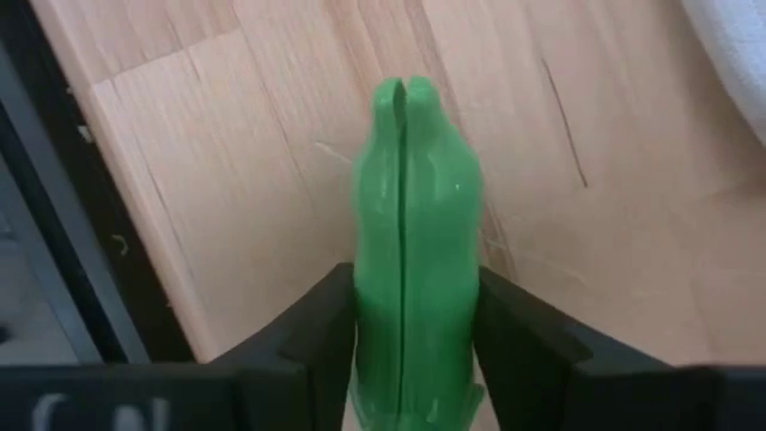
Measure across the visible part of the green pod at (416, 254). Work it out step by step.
Physical size ≈ 2.7 cm
Opposite edges: (357, 254), (476, 254)
Size in the image = 476 − 357 = 119 px
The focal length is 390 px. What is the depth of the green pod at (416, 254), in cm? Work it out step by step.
Depth = focal length × physical size / size in the image = 390 × 2.7 / 119 = 8.8 cm
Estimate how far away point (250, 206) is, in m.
0.100
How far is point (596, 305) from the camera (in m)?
0.104
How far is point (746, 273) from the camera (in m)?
0.104
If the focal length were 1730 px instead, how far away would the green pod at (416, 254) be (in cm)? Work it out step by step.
Depth = focal length × physical size / size in the image = 1730 × 2.7 / 119 = 39.3 cm
